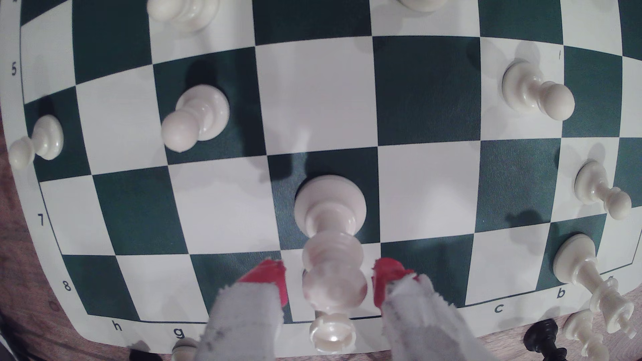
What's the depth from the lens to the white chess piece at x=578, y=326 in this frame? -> 0.173 m
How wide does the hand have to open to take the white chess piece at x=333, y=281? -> 0.014 m
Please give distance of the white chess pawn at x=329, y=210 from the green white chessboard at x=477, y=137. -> 0.058 m
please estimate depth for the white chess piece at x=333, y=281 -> 0.098 m
